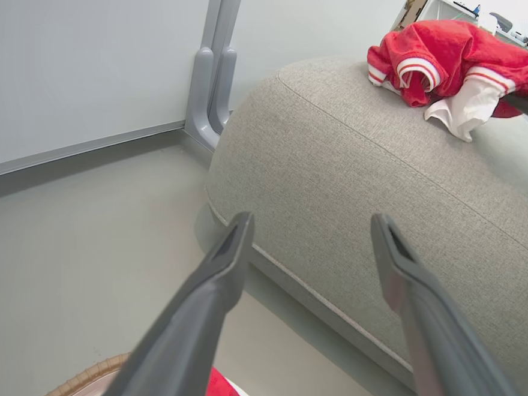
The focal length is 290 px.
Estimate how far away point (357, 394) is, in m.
0.45
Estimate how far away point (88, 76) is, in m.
0.41
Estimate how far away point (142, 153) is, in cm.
61.2
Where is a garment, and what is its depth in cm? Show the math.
Position in the image: (440, 62)
Edges: (435, 117), (479, 29)
Apparent size = √((479 - 435)² + (117 - 29)²) = 98 px
Physical size ≈ 11.2 cm
Distance = focal length × physical size / apparent size = 290 × 11.2 / 98 = 33.1 cm
